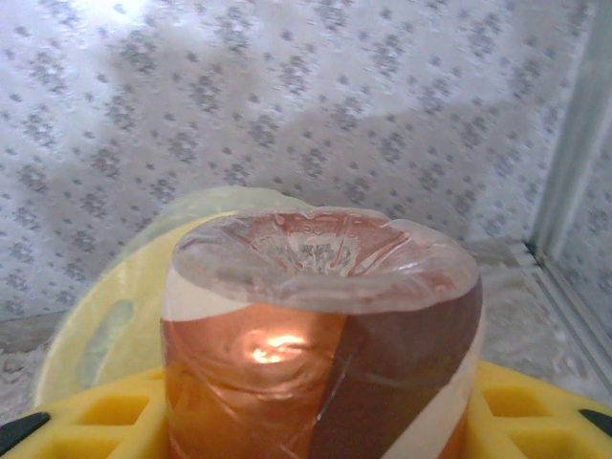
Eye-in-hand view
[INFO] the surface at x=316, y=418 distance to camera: 50 millimeters
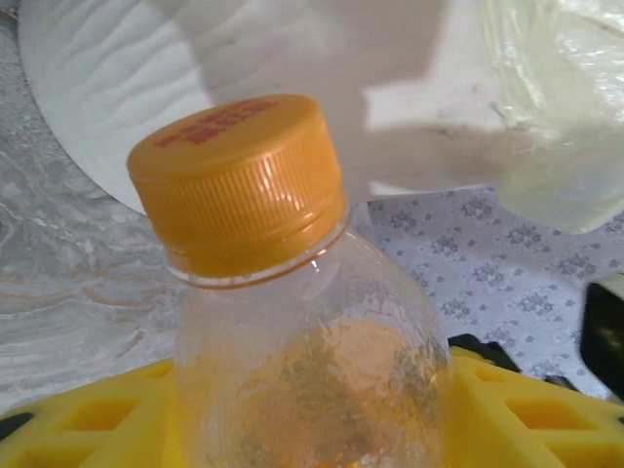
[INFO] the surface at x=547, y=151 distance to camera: 140 millimeters
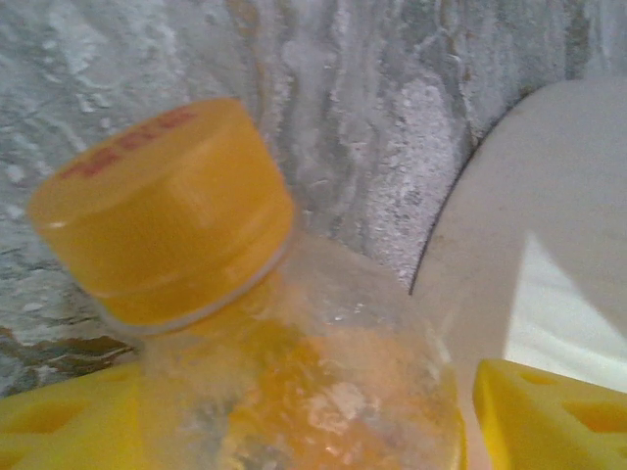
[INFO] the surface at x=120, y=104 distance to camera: 74 millimeters
